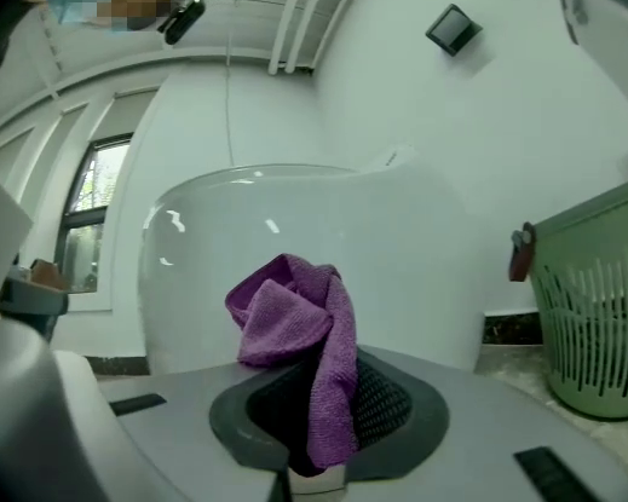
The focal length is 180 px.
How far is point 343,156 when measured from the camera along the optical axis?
122.8 cm

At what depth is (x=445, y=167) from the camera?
53.3cm

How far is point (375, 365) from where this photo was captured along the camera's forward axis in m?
0.073

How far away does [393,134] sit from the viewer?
751mm

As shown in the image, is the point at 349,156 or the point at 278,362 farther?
the point at 349,156

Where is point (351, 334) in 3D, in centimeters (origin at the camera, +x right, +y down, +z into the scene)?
(1.9, 4.4, 8.9)

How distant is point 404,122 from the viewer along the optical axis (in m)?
0.674

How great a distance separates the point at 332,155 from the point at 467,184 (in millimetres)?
1131

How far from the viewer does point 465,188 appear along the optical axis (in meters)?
0.474

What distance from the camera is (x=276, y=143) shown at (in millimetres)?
1256

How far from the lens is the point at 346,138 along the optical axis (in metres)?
1.161

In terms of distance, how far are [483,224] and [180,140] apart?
1730 millimetres

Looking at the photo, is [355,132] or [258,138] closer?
[355,132]

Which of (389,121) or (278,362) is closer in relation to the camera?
(278,362)

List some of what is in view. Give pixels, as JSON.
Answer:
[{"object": "bunched purple cloth", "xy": [295, 332]}]

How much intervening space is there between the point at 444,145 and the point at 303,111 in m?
1.415

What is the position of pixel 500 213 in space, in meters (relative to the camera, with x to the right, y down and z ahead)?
(0.539, -0.113, 0.373)

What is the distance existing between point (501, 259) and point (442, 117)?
0.548 meters
